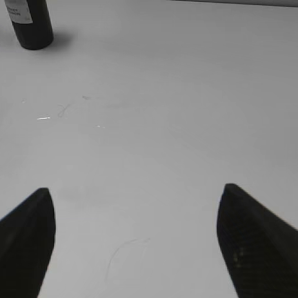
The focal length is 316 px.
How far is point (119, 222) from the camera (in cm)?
33.4
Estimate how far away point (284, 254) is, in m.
0.08
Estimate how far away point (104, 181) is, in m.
0.37
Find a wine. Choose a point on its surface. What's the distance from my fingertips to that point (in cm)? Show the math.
Where the fingertips would meet: at (138, 209), depth ≈ 12.1 cm
Wine: at (31, 26), depth ≈ 49.6 cm
Ahead = object depth - fingertip depth = 49.6 - 12.1 = 37.5 cm
Right of the fingertips ≈ -17.0 cm
Down from the fingertips ≈ -20.7 cm
Total distance = sqrt(ahead^2 + right^2 + down^2) = sqrt(37.5^2 + (-17.0)^2 + (-20.7)^2) = 46.1 cm
